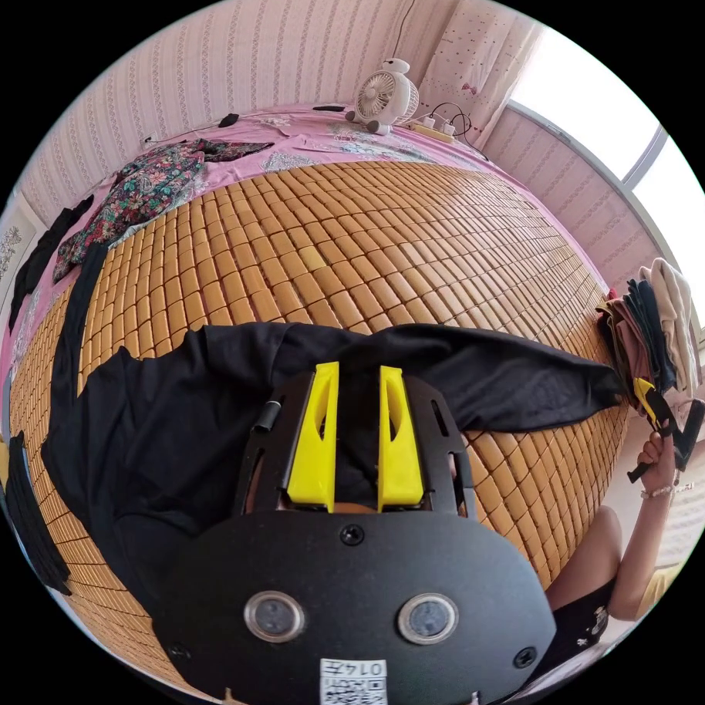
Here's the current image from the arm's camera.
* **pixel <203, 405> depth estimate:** 174 millimetres.
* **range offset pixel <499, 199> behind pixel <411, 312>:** 216 millimetres.
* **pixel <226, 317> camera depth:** 213 millimetres.
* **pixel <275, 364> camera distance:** 182 millimetres.
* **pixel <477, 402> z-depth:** 202 millimetres.
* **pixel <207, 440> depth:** 159 millimetres.
